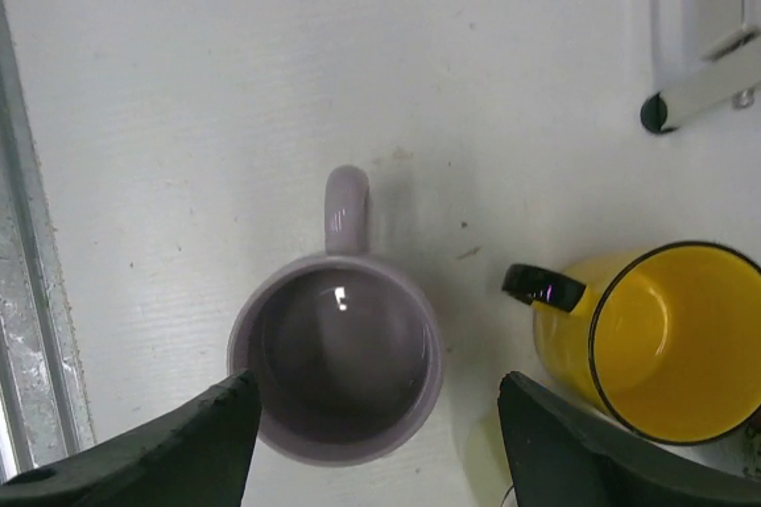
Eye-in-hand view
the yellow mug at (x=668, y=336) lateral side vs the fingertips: right
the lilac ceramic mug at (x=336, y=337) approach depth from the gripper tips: 10 cm
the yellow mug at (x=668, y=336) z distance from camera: 29 cm
